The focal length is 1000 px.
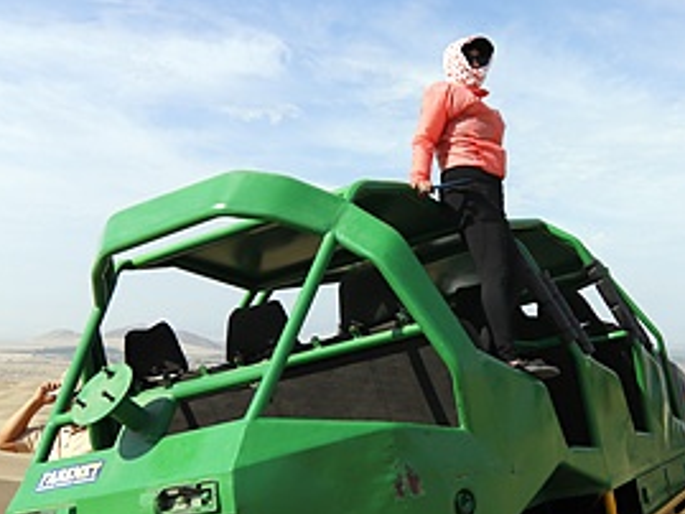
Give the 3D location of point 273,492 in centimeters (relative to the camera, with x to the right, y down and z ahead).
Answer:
(-20, 71, 309)

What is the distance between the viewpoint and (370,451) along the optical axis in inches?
129

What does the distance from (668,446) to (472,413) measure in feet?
8.08

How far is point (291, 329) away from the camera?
348 cm

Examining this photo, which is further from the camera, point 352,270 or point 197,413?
point 352,270

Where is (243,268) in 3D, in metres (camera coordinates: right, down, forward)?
(-0.49, 0.06, 5.21)

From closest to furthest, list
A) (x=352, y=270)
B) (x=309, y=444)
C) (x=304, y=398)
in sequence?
(x=309, y=444) → (x=304, y=398) → (x=352, y=270)

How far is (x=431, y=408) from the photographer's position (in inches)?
152

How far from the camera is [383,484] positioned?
10.7 ft

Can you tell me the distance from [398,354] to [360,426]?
70cm

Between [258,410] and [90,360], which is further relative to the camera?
[90,360]

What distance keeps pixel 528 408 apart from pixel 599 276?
1.89 m

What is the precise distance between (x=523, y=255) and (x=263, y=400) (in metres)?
1.71

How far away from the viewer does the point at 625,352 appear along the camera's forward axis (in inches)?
232

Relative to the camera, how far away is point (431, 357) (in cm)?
389

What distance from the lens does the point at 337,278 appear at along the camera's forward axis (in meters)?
5.16

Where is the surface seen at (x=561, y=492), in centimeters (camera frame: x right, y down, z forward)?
(96, 104, 433)

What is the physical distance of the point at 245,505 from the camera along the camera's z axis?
119 inches

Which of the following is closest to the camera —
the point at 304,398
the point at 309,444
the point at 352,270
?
the point at 309,444

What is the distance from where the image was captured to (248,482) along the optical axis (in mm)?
3052

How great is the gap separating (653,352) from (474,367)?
95.4 inches

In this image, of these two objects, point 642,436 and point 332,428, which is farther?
point 642,436

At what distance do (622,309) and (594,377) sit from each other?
1.13 metres
